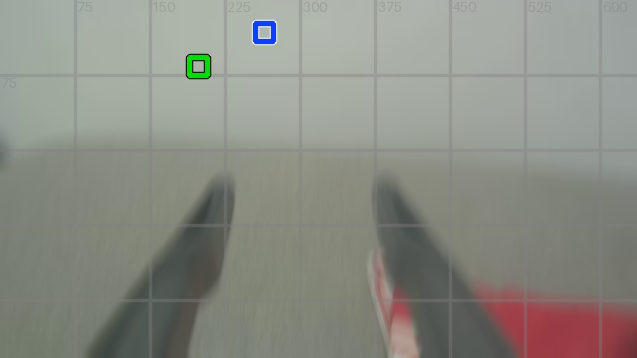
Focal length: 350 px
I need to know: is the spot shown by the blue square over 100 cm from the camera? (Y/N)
N.

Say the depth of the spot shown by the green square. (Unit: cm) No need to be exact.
It's about 65 cm away.

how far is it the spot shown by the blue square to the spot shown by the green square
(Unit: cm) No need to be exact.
Somewhere around 14 cm.

